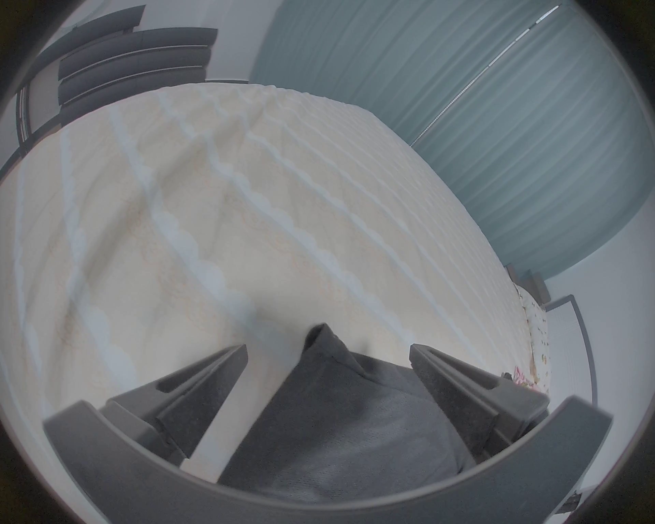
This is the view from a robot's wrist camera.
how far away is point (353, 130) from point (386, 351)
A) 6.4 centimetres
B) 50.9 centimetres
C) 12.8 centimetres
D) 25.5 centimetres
B

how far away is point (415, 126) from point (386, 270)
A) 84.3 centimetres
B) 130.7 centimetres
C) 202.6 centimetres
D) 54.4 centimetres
B

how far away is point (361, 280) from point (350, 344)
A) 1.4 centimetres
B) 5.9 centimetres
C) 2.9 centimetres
B

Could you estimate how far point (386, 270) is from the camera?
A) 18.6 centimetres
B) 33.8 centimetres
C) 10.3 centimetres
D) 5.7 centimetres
A

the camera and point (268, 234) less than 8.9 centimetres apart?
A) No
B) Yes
A

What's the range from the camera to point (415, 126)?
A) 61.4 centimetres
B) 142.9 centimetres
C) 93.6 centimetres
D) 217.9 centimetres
C

